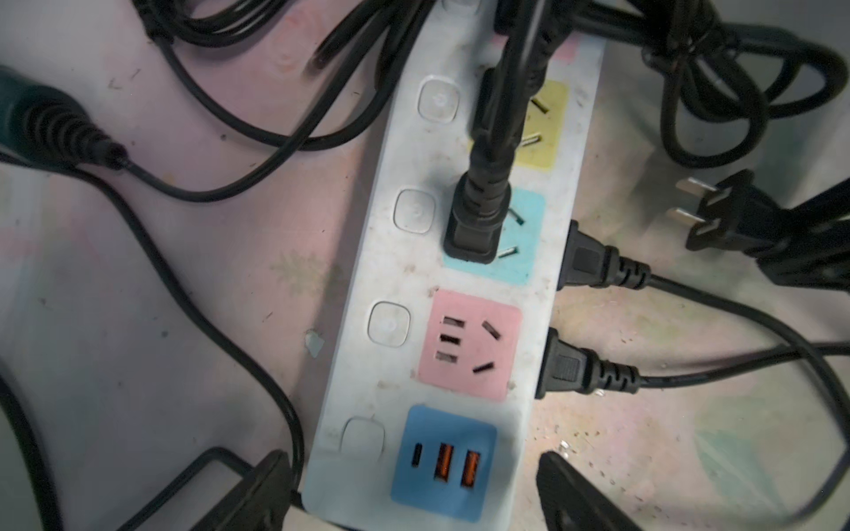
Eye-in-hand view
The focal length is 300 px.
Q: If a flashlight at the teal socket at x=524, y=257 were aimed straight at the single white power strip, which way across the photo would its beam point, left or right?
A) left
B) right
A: A
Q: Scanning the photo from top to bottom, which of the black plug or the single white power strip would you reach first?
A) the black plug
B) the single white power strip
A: A
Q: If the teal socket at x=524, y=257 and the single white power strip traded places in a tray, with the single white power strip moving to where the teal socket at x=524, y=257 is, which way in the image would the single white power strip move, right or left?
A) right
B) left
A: A
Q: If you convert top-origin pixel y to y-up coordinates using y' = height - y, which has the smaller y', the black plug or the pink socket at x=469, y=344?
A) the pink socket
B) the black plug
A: A
